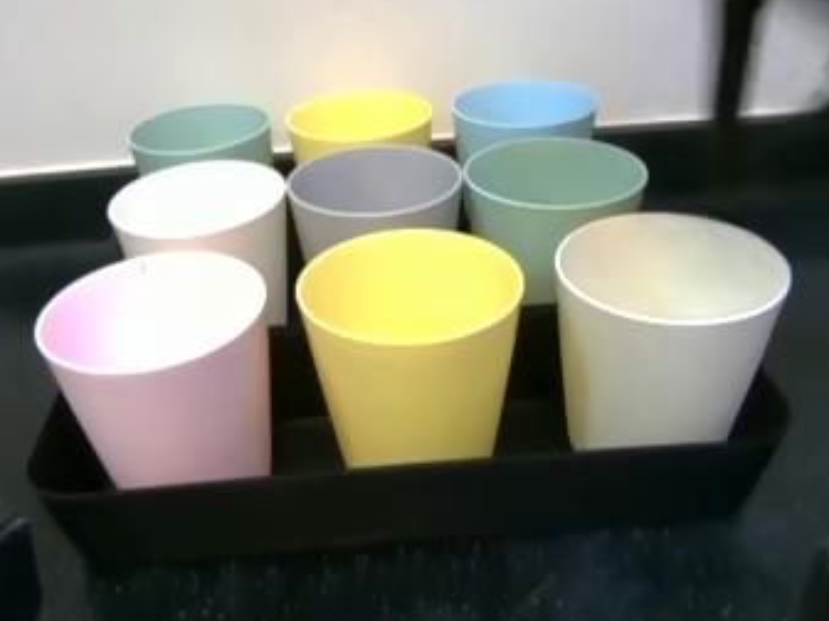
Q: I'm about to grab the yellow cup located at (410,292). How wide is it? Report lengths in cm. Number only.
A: 6.7
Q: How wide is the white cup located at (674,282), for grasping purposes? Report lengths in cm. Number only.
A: 6.6
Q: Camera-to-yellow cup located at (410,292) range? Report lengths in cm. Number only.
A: 31.1
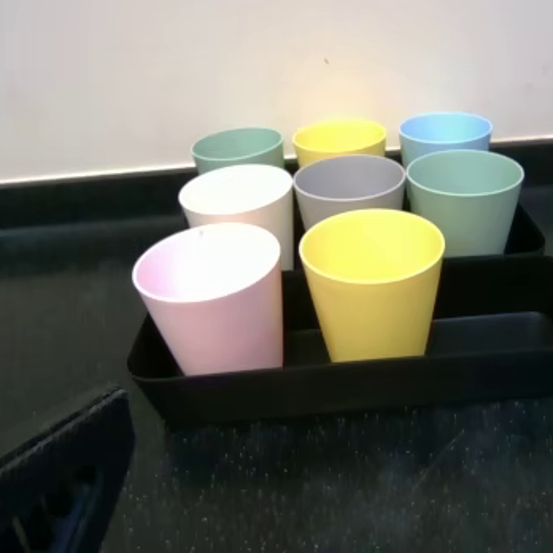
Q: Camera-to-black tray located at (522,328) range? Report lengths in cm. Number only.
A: 34.0
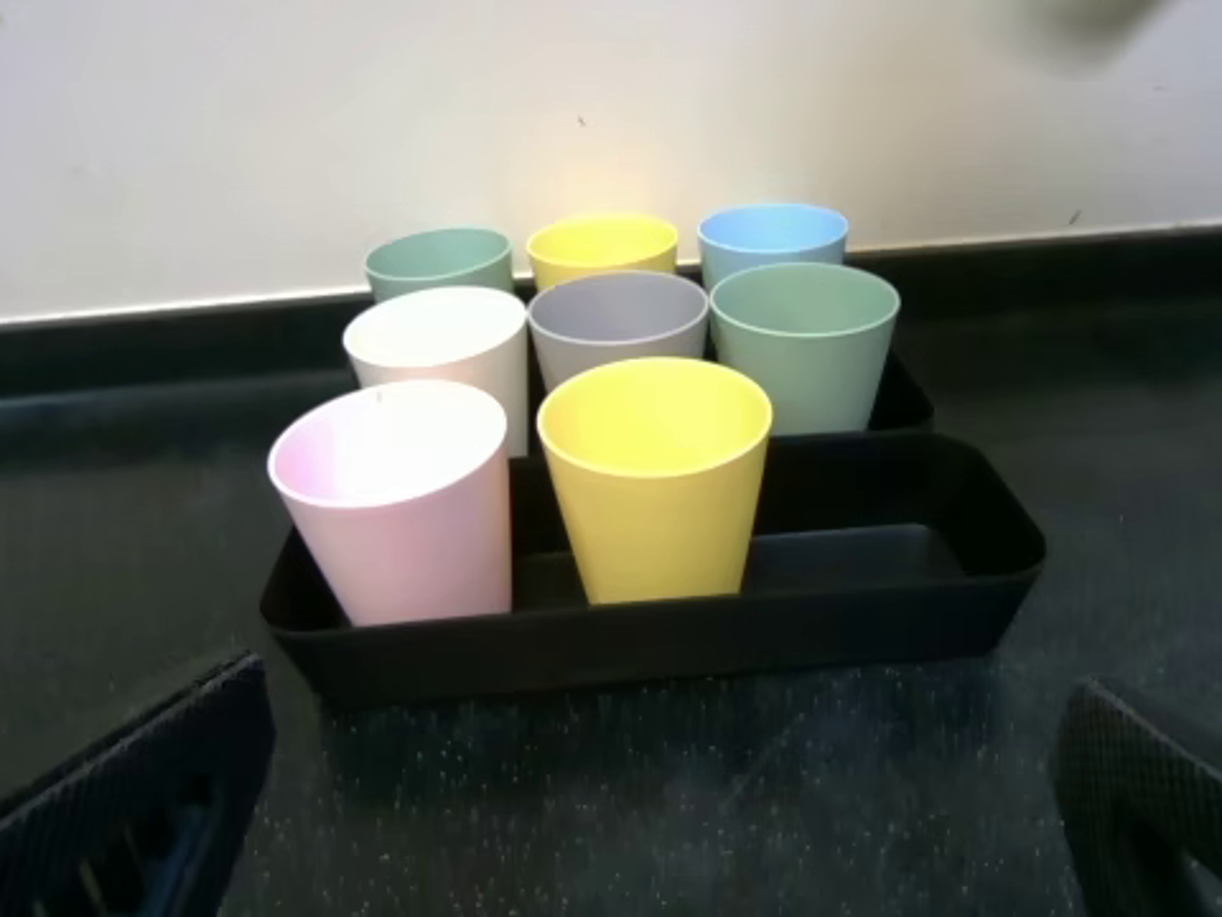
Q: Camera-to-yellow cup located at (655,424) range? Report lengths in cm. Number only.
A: 31.2
